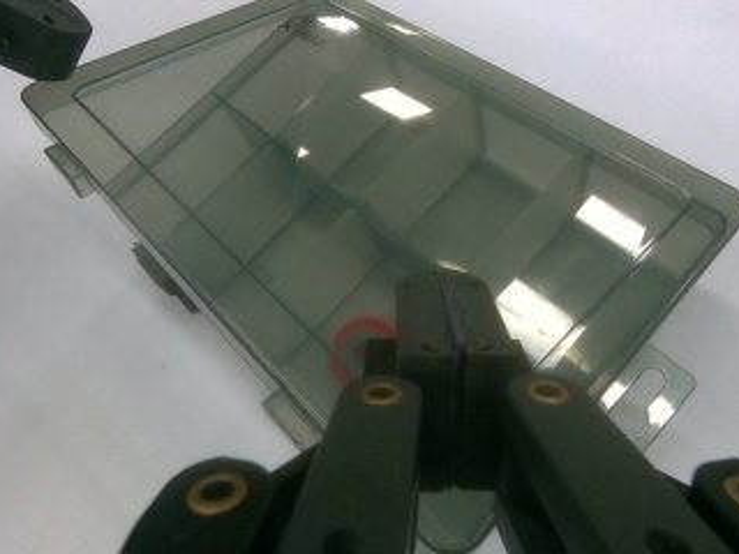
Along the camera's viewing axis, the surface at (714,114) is 0.206 m out.
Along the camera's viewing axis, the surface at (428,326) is 0.087 m out.
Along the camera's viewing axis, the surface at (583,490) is 0.051 m out.
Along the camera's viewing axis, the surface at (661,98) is 0.215 m out.
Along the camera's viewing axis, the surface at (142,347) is 0.232 m out.
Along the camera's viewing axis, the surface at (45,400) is 0.234 m out.
